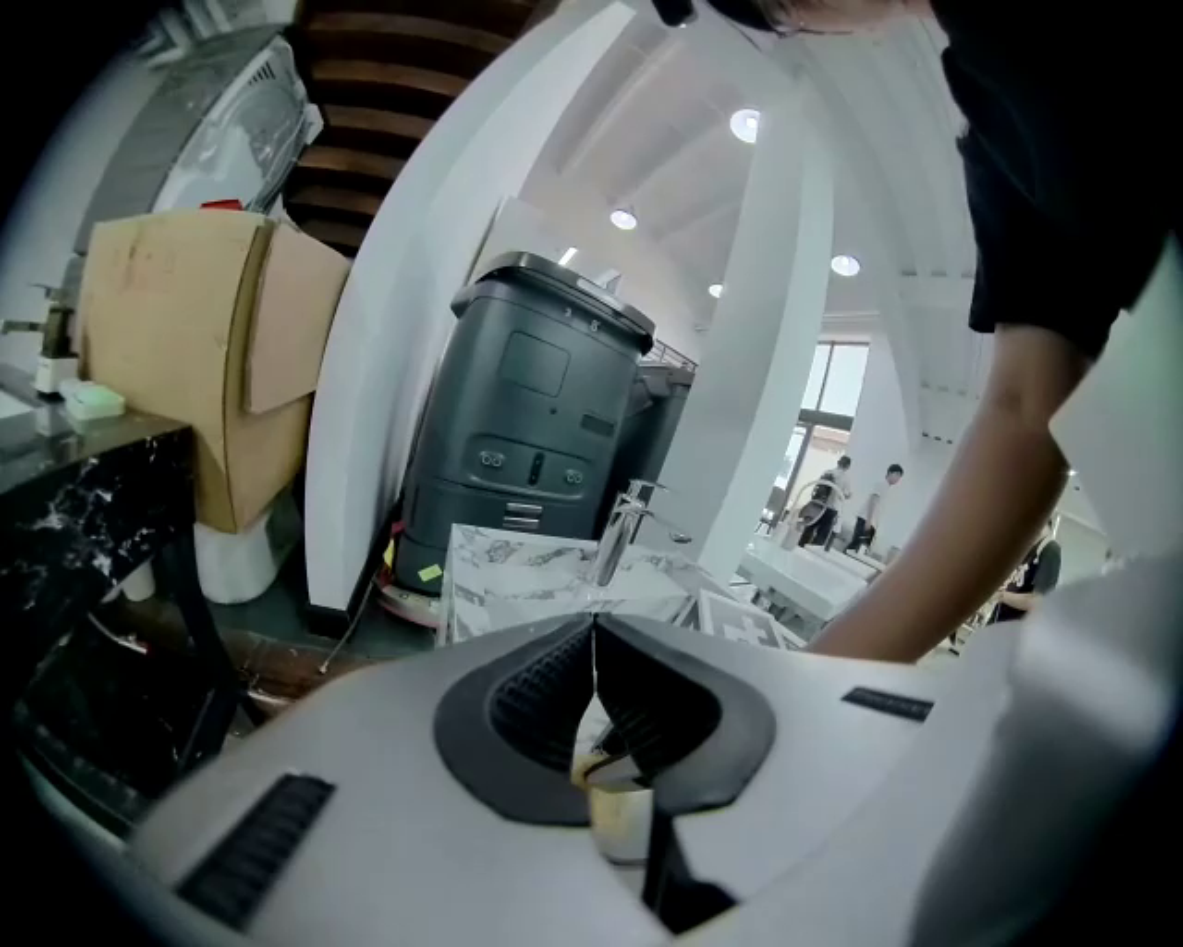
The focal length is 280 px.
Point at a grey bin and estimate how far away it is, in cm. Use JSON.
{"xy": [538, 417], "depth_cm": 67.2}
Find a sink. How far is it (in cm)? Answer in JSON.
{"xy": [527, 557], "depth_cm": 39.9}
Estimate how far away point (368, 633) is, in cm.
57.1
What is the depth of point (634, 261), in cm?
415.3
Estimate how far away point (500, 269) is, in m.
0.527
